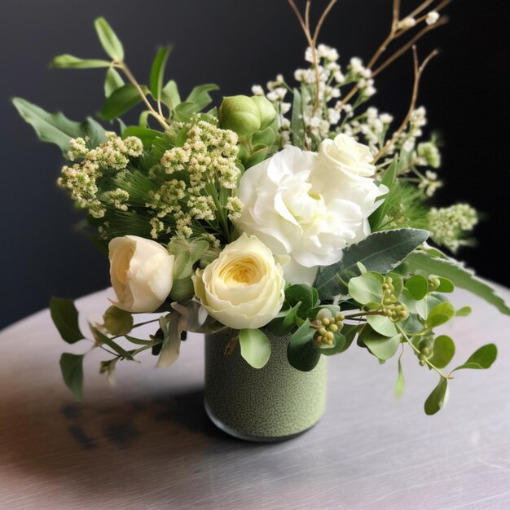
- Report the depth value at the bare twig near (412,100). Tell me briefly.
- 90.3 cm.
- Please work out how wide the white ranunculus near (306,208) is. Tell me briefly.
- roughly 10.2 cm
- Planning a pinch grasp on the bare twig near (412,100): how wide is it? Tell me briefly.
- I'd estimate 0.5 cm.
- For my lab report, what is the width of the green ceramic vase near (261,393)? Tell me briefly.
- Probably around 10.5 cm.
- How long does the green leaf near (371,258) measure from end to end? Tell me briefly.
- 9.8 cm or so.
